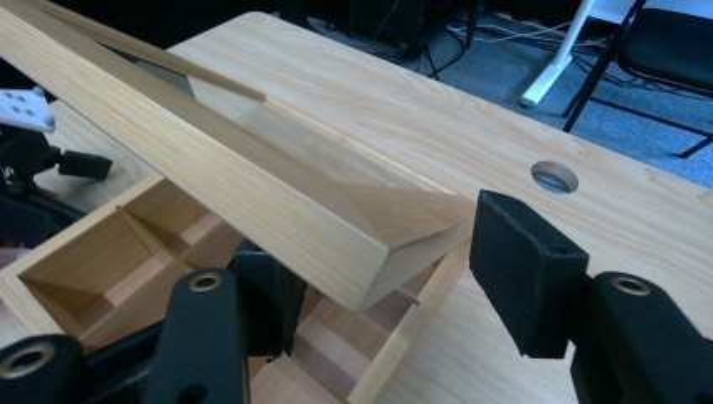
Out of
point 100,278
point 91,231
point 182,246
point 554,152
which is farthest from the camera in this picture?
point 554,152

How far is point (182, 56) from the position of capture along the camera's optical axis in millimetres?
529

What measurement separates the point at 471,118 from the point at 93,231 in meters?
0.406

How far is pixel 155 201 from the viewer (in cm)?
28.5

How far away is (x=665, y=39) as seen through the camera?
0.945 metres

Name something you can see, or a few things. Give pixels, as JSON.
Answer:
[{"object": "lid", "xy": [209, 169]}]

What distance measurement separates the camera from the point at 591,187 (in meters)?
0.386

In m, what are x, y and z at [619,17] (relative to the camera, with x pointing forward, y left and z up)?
(1.379, -1.002, 0.699)

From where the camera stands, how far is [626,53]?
0.914 m

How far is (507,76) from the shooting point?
157.7cm

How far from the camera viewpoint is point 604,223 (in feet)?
1.172

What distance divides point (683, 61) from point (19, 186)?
125.1cm

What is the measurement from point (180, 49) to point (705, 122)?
5.964ft

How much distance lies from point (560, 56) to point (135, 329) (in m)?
1.781

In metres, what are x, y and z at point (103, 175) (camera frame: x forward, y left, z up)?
(0.370, 0.257, 0.026)

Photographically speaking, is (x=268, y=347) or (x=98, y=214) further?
(x=98, y=214)

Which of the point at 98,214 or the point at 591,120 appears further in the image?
the point at 591,120

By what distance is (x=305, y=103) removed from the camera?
46.5 centimetres
